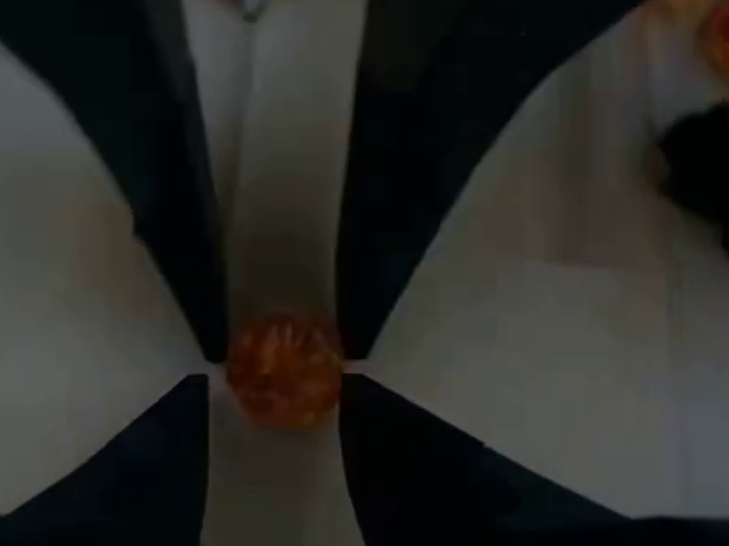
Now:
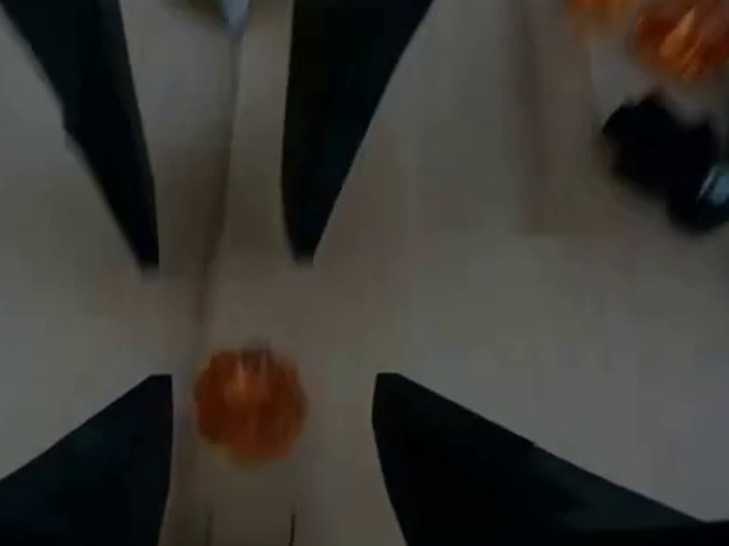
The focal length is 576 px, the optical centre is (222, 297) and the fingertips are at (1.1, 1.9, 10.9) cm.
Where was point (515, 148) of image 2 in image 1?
[556, 160]
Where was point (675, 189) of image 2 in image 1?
out of view
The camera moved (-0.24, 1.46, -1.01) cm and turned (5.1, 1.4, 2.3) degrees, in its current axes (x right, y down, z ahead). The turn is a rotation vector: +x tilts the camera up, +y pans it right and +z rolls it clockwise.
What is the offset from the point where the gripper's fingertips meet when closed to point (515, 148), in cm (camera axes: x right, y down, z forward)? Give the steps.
In image 1: (556, 160)
Lens distortion: small
Corrected for the turn = (556, 160) rotated by (-5.1, -1.4, -2.3) degrees = (527, 202)
Shift in y = 202 − 148 = 54 px
Pixels from centre = 202 − 297 = -95 px
Depth = (focal length × move down − pixels from centre × move ahead) ÷ shift = (576 × 1.46 − (-95) × (-1.01)) ÷ 54 = (840.96 − 95.95) ÷ 54 = 745.01 ÷ 54 = 13.8 cm
Right of the camera = (x − centre x) × depth ÷ focal length = (515 − 222) × 13.8 ÷ 576 = 7.0 cm
Down from the camera = (y − centre y) × depth ÷ focal length = (148 − 297) × 13.8 ÷ 576 = -3.6 cm
Offset = (right, down, depth) − fingertips = (7.0, -3.6, 13.8) − (1.1, 1.9, 10.9) = (5.9, -5.5, 2.9) cm
Between the fingers? no
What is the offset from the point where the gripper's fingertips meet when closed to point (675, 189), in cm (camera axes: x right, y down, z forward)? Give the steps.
In image 1: out of view, so can't triangulate
Depth by eye ≈ 12.8 cm
Right of the camera = (x − centre x) × depth ÷ focal length = (675 − 222) × 12.8 ÷ 576 = 10.1 cm
Down from the camera = (y − centre y) × depth ÷ focal length = (189 − 297) × 12.8 ÷ 576 = -2.4 cm
Offset = (right, down, depth) − fingertips = (10.1, -2.4, 12.8) − (1.1, 1.9, 10.9) = (9.0, -4.3, 1.9) cm
Between the fingers? no
